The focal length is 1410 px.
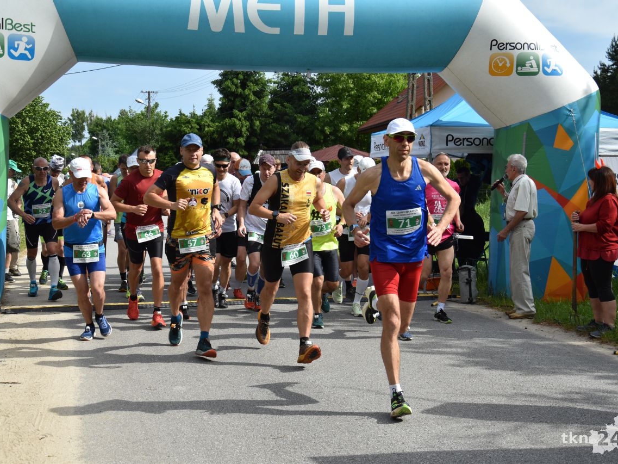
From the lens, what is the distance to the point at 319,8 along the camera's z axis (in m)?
17.9

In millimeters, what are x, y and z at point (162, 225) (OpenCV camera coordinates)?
(-1810, -80, 17392)

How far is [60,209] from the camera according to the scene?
14.8 metres

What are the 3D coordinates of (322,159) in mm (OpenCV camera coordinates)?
(726, -3865, 75446)

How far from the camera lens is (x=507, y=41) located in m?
18.7

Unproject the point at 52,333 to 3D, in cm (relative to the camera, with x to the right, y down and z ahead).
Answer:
(-293, 116, 1610)

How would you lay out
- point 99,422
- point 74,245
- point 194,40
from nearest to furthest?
point 99,422, point 74,245, point 194,40

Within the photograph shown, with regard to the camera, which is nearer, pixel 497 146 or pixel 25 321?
pixel 25 321

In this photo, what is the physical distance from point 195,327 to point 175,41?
370 centimetres

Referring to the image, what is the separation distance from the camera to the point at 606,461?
8.14 meters

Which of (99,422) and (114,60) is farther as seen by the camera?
(114,60)

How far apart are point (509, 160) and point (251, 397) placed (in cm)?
838

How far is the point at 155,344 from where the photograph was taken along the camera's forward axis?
587 inches

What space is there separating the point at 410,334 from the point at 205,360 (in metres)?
3.19

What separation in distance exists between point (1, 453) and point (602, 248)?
8613 mm

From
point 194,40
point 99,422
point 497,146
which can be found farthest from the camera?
point 497,146

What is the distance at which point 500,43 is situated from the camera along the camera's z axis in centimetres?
1877

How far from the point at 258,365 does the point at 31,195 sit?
9.54m

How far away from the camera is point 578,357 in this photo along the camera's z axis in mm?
13663

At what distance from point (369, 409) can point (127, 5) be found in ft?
28.6

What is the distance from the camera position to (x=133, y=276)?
1786cm

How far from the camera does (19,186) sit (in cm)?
2162

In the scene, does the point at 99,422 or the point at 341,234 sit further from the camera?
the point at 341,234
